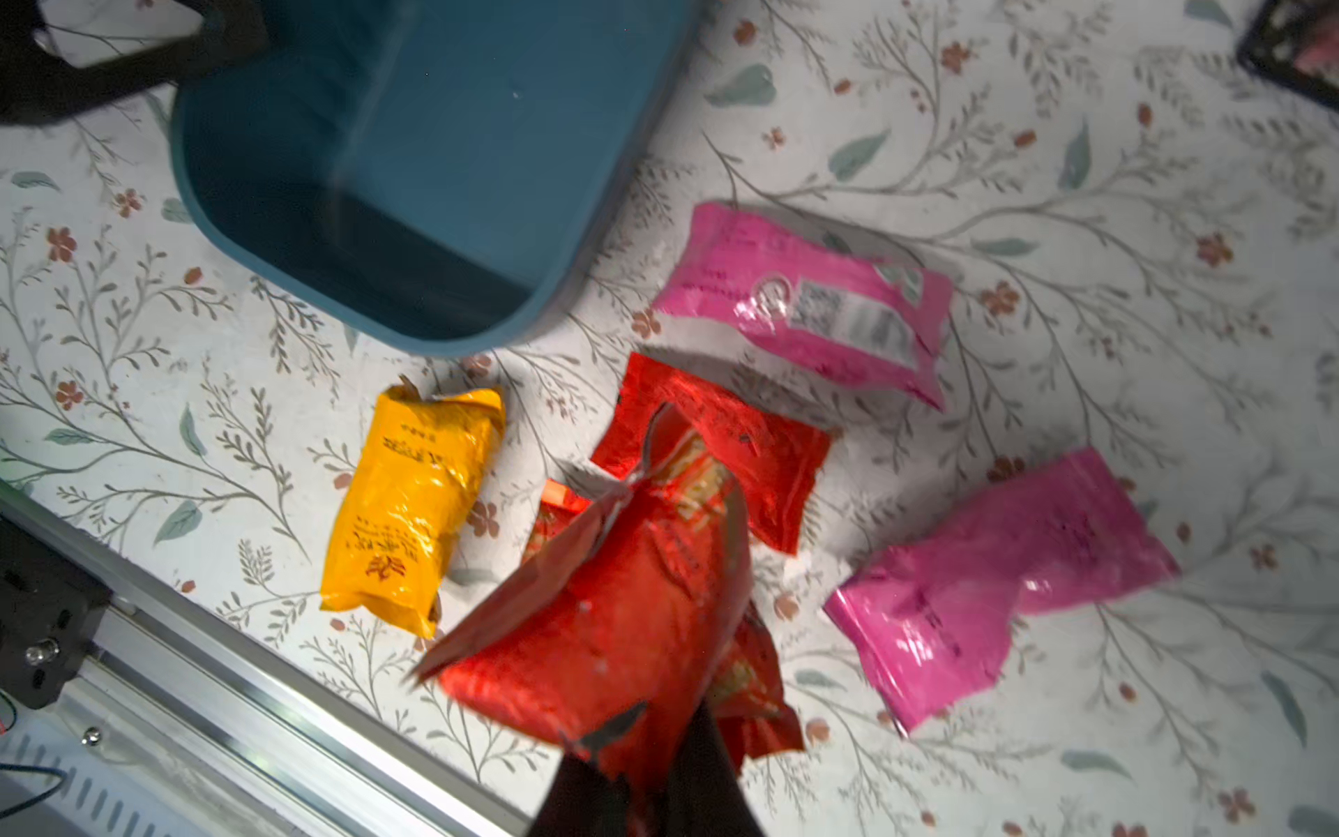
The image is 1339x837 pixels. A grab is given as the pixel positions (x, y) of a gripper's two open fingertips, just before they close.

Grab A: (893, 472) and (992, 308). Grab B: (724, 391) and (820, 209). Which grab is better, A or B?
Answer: B

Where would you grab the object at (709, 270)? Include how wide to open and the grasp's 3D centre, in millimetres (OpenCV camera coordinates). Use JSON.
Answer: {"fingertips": [[769, 388], [824, 243]], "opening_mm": 62, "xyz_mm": [63, -38, 202]}

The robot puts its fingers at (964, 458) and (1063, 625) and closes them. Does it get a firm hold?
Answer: Yes

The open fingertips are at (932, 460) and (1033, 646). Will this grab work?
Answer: Yes

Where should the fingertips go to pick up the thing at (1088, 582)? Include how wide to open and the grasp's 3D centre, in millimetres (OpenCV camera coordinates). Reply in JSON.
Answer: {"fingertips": [[907, 474], [1035, 649]], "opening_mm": 90, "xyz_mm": [142, 62, 208]}

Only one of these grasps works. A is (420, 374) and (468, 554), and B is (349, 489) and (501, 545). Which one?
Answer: B

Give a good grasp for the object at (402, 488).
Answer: [[355, 459], [510, 557]]

